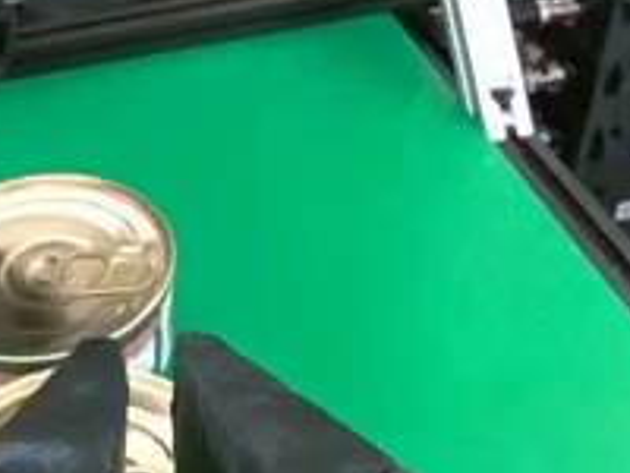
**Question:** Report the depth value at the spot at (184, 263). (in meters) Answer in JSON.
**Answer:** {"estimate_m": 0.376}

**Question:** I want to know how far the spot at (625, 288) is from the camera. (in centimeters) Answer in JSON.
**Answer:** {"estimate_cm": 37.7}

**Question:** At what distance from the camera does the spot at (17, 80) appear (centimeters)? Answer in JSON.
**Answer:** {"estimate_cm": 45.7}

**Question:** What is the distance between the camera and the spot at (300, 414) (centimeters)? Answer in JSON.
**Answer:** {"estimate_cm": 8.6}

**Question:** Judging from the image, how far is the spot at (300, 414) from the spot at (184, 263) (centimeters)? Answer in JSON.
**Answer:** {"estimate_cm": 29.3}

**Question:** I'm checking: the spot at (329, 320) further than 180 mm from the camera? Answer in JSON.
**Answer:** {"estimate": true}

